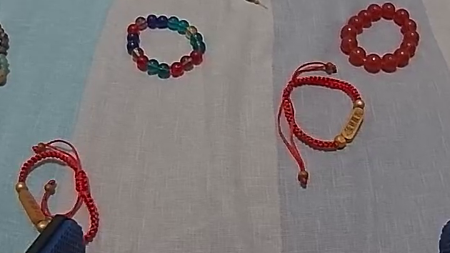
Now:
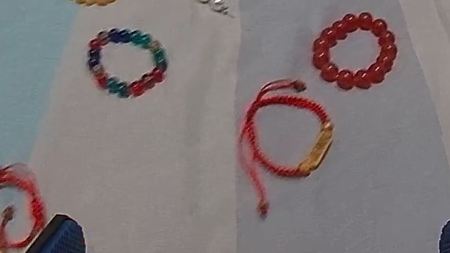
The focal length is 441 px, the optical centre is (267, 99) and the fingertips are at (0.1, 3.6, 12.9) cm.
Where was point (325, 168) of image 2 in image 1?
[358, 142]
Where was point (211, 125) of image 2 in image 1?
[250, 104]
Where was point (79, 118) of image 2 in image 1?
[120, 97]
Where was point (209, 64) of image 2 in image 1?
[245, 50]
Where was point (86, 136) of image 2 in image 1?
[128, 114]
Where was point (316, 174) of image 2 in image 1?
[350, 147]
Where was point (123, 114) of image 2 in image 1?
[164, 94]
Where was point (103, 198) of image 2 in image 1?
[148, 172]
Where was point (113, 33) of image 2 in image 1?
[151, 19]
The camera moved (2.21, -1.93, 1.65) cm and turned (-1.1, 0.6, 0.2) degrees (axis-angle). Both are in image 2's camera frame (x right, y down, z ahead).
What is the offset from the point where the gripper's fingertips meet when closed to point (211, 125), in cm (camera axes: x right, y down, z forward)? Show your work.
In image 1: (250, 104)
Lens distortion: small
With the camera's turn undone = (250, 104) rotated by (1.1, -0.6, -0.2) degrees = (245, 96)
Disparity in x = 245 - 211 = 34 px
Pixels from centre = 245 - 267 = -22 px
Depth = (focal length · move right - pixels from centre · move ahead) / disparity = (441 · 2.21 - (-22) · 1.65) / 34 = (974.61 - (-36.3)) / 34 = 1010.91 / 34 = 29.7 cm
Right of the camera = (x - centre x) · depth / focal length = (211 - 267) · 29.7 / 441 = -3.8 cm
Down from the camera = (y - centre y) · depth / focal length = (125 - 99) · 29.7 / 441 = 1.8 cm
From the fingertips = (right, down, depth) - fingertips = (-3.8, 1.8, 29.7) - (0.1, 3.6, 12.9) = (-3.9, -1.8, 16.8) cm
Between the fingers? no
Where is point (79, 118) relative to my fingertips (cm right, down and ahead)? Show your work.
In image 1: (120, 97)
Lens distortion: too large to triangulate
Depth by eye ≈ 28.7 cm
Right of the camera ≈ -13.1 cm
Down from the camera ≈ 1.3 cm
From the fingertips = (right, down, depth) - fingertips = (-13.1, 1.3, 28.7) - (0.1, 3.6, 12.9) = (-13.2, -2.3, 15.8) cm
Between the fingers? no
